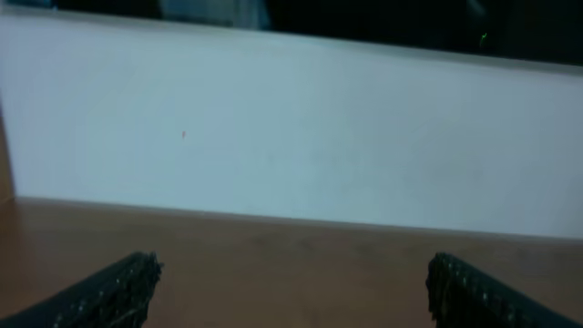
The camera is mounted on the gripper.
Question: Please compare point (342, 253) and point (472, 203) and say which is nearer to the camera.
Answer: point (342, 253)

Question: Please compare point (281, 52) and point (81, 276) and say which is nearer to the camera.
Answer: point (81, 276)

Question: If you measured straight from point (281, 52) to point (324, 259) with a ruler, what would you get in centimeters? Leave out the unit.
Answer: 39.4

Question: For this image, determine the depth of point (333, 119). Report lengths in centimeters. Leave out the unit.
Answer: 60.0

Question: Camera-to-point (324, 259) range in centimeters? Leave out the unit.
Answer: 53.5

